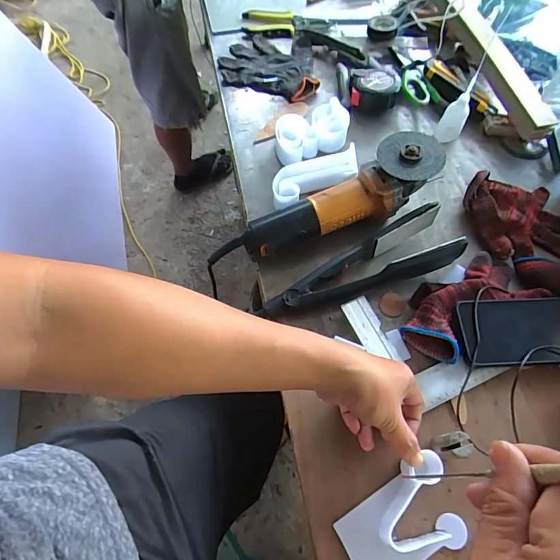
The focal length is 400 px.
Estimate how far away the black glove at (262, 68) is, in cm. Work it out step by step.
Edges: (217, 58), (320, 84)
Real size ~ 19.8 cm
Size in pixels = sqrt((320 - 217)**2 + (84 - 58)**2) = 106 px
Depth = focal length * real size / size in pixels = 400 * 19.8 / 106 = 74.7 cm
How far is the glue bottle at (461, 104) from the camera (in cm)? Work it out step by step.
Edges: (486, 52), (441, 142)
Real size ~ 15.7 cm
Size in pixels = sqrt((486 - 441)**2 + (142 - 52)**2) = 101 px
Depth = focal length * real size / size in pixels = 400 * 15.7 / 101 = 62.2 cm
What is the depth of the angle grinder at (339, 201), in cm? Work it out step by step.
Edges: (254, 259), (439, 143)
Real size ~ 30.0 cm
Size in pixels = sqrt((439 - 254)**2 + (259 - 143)**2) = 218 px
Depth = focal length * real size / size in pixels = 400 * 30.0 / 218 = 55.0 cm
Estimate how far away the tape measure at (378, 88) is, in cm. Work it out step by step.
Edges: (349, 89), (400, 89)
Real size ~ 8.9 cm
Size in pixels = 400 - 349 = 51 px
Depth = focal length * real size / size in pixels = 400 * 8.9 / 51 = 69.8 cm
